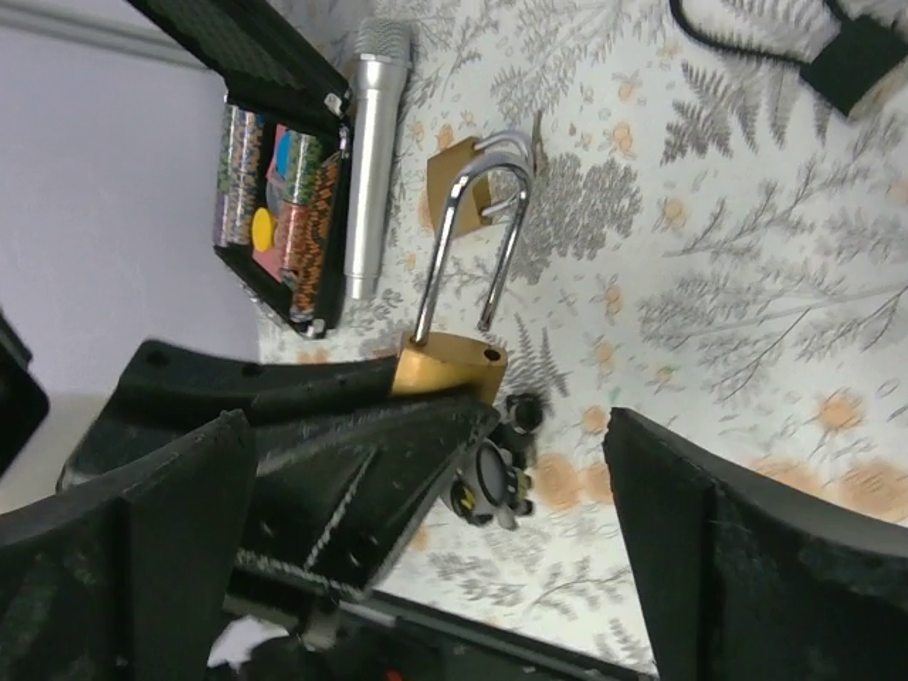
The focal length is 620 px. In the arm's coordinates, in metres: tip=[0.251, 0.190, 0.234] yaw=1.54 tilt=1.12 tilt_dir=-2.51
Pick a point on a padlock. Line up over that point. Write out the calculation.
Padlock: pixel (447, 366)
Where the gripper would land: (815, 358)
Gap right in the picture ≈ -0.012 m
Gap up in the picture ≈ 0.012 m
Picture right, in the arm's axes = (cos(yaw), sin(yaw)) = (cos(1.54), sin(1.54)) = (0.031, 1.000)
Picture up, in the arm's axes = (-sin(yaw), cos(yaw)) = (-1.000, 0.031)
Move = gap right × picture right + gap up × picture up = -0.012 × (0.031, 1.000) + 0.012 × (-1.000, 0.031) = (-0.012, -0.012) m
Target = tip + move = (0.251, 0.190) + (-0.012, -0.012) = (0.239, 0.178) m
Distance to move = √((-0.012)² + (-0.012)²) = 0.017 m
Lined up before moving (within 0.02 m)? 0.017 < 0.02, so yes
